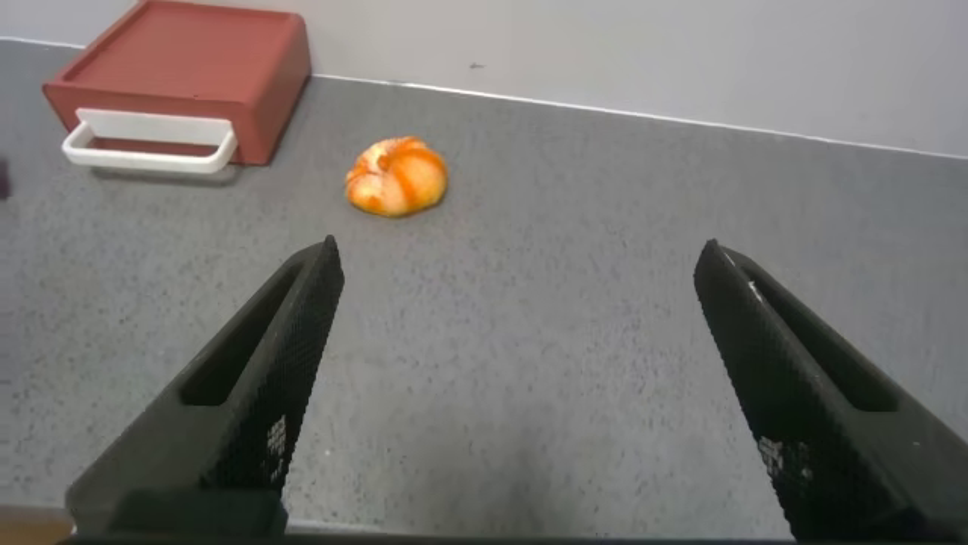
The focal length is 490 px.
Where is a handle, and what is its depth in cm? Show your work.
Position in the image: (206, 130)
Opposite edges: (69, 135), (235, 148)
Size in the image = √((235 − 69)² + (148 − 135)²) = 167 px
Actual size ≈ 15.6 cm
Distance = focal length × actual size ÷ size in the image = 490 × 15.6 ÷ 167 = 45.8 cm
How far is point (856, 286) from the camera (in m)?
0.510
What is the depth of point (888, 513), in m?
0.062
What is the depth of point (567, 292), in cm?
46.6
